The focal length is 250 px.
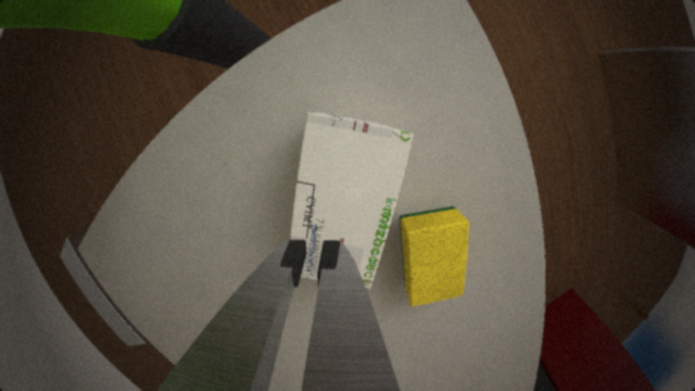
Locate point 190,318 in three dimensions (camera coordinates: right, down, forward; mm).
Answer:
(-240, 189, 292)

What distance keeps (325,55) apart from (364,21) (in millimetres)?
46

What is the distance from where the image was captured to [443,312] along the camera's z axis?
0.884 feet

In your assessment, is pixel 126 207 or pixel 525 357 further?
pixel 525 357

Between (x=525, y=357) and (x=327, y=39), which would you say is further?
(x=525, y=357)

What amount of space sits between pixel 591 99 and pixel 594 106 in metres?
0.046

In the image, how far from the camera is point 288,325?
280 millimetres

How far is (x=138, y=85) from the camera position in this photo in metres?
0.722

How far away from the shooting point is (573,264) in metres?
0.983

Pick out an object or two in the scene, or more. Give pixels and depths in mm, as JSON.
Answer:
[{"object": "sponge", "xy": [434, 254], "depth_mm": 199}, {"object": "box", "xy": [348, 188], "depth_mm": 161}]

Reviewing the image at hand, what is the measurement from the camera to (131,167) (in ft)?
0.706

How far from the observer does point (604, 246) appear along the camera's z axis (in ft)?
3.111

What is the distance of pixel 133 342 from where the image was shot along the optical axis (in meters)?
0.955

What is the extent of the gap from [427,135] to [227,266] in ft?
0.825

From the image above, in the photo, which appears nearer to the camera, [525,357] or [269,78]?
[269,78]

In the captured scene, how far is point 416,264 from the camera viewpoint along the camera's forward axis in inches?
7.97

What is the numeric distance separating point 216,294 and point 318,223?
0.209 m

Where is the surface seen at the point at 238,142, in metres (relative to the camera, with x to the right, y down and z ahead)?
(-0.099, -0.048, 0.207)
